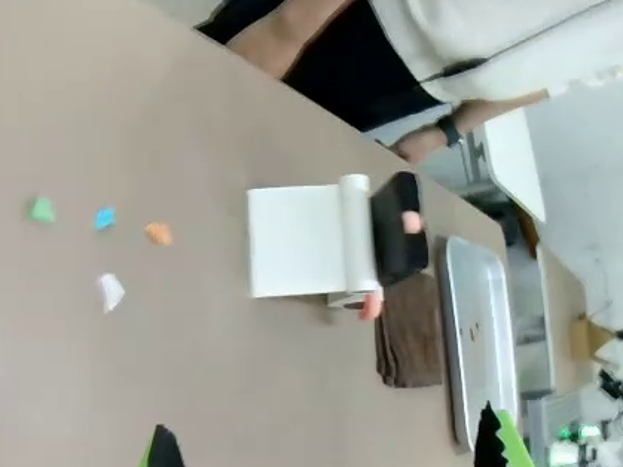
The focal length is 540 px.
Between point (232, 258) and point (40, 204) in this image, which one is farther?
point (232, 258)

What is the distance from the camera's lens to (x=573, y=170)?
3.887 m

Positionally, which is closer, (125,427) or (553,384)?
(125,427)

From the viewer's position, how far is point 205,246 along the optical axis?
1.459 feet

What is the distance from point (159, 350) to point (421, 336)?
1.427 ft

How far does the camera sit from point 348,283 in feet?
1.553

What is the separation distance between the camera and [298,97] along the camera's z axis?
0.612 m

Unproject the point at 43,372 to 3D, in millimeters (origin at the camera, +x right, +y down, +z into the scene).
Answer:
(-170, 84, 303)

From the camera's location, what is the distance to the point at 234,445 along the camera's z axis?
41.8cm

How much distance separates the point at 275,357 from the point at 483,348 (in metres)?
0.609

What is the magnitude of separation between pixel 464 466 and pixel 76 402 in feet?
2.248

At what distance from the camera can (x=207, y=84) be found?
49.0 cm

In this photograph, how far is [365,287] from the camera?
465 millimetres

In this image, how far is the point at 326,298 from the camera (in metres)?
0.573

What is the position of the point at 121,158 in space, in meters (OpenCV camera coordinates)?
(-0.144, -0.059, 0.391)

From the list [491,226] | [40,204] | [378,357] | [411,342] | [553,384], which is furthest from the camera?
[553,384]

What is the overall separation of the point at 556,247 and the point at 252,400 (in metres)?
3.955

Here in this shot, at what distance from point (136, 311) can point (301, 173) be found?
0.885 ft

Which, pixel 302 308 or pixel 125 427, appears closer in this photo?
pixel 125 427

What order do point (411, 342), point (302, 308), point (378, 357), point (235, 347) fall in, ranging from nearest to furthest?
point (235, 347), point (302, 308), point (378, 357), point (411, 342)

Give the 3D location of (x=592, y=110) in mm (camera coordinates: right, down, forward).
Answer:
(1942, -899, 3344)

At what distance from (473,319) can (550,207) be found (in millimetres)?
3442

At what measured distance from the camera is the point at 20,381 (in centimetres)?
28.8
